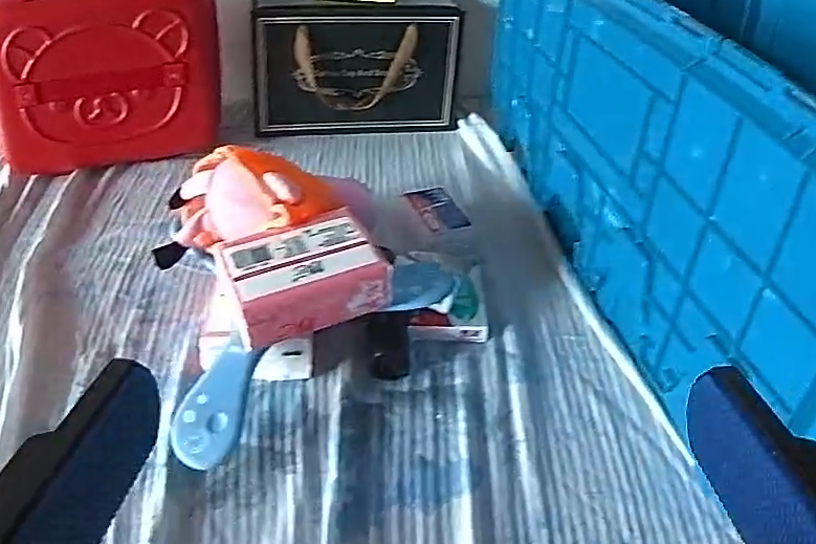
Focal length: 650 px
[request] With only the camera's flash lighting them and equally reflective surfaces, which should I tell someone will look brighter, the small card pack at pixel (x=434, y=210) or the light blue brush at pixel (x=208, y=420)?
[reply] the light blue brush
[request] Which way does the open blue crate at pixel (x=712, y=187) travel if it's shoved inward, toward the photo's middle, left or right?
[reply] left
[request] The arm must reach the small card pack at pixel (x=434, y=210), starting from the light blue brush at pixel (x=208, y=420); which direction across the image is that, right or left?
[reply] right
